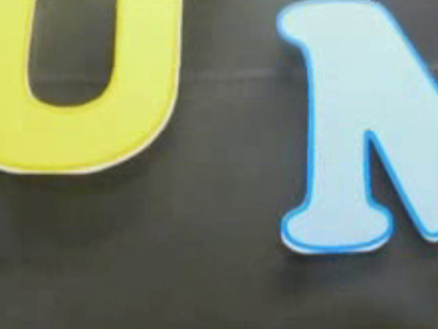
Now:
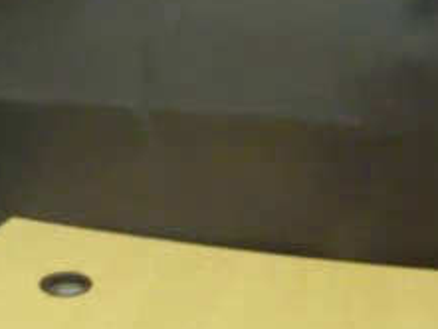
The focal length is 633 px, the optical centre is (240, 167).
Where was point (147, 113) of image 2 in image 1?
out of view
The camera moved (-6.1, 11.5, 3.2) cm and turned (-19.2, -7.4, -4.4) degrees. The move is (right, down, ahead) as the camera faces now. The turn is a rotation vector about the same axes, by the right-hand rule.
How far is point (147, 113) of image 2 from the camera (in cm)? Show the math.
In image 1: out of view, so can't triangulate
Depth ≈ 77.7 cm
